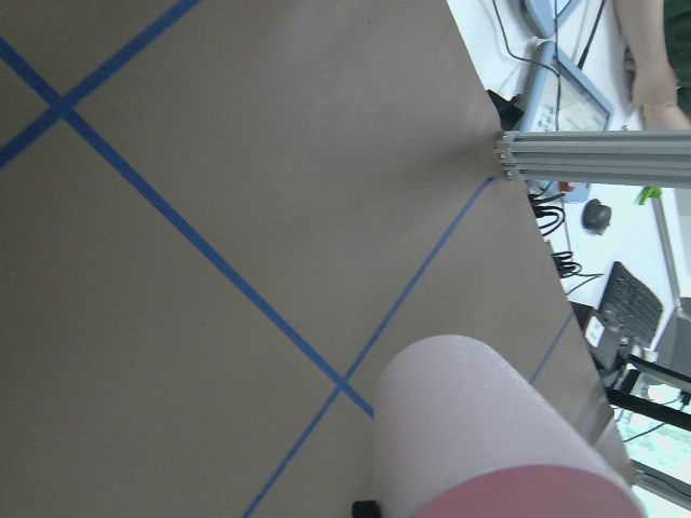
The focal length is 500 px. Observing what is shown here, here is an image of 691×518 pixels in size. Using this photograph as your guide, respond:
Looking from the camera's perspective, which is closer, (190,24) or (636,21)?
(190,24)

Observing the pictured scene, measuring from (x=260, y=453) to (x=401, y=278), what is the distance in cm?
25.6

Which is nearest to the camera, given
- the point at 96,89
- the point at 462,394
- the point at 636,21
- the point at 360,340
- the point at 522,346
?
the point at 462,394

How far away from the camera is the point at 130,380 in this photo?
1.383 feet

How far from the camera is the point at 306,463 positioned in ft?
1.86

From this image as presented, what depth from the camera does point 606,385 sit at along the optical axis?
1.31 metres

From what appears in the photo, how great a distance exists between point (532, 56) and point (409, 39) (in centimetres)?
42.3

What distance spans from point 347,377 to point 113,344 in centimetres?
27.0

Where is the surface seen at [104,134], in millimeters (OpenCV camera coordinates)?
(-182, -96, 377)

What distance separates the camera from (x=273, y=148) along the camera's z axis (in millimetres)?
471

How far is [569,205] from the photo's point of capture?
1.07 m

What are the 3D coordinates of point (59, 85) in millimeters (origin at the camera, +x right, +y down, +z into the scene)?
(-202, -124, 353)

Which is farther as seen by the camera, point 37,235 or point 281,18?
point 281,18

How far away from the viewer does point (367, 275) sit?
58.0 cm

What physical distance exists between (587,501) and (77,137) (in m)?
0.38

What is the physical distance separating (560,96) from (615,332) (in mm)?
618

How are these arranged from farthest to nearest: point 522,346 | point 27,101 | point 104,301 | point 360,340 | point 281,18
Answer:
point 522,346 > point 360,340 > point 281,18 > point 104,301 > point 27,101

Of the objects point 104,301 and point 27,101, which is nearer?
point 27,101

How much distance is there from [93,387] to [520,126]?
761 mm

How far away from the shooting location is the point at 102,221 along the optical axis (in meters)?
0.39

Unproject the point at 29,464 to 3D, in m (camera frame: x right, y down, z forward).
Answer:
(-0.242, 0.155, 0.382)

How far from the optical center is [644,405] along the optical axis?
1.26 meters

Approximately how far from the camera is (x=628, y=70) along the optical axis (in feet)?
3.62
